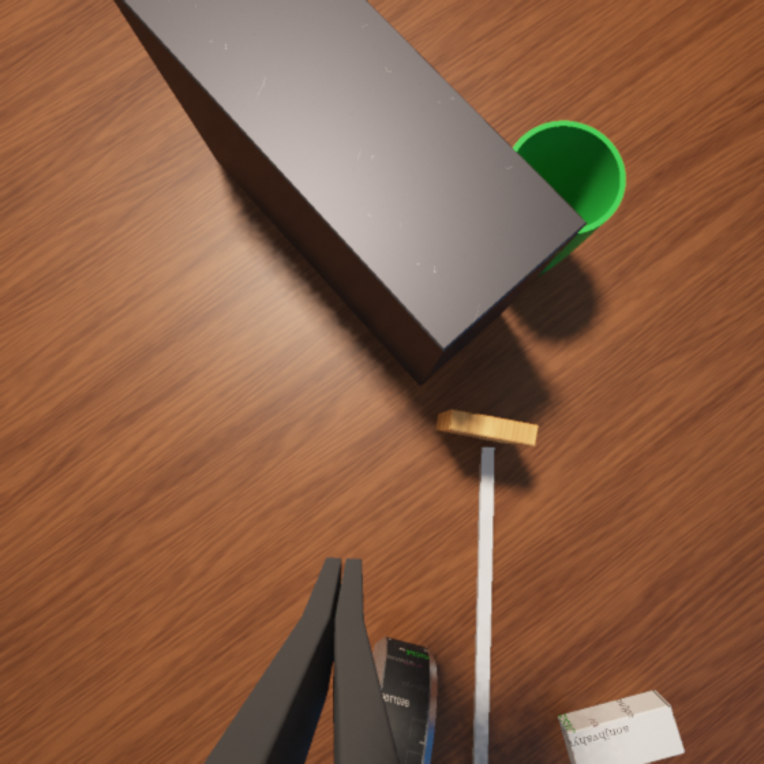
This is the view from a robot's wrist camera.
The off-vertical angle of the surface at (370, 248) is 90°.
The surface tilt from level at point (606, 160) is 89°.
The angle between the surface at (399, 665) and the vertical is 21°.
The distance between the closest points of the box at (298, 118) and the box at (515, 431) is 2cm.
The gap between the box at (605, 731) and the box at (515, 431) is 18cm.
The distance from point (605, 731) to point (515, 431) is 20cm.
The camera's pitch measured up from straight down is 6°.
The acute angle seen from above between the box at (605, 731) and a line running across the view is 15°.
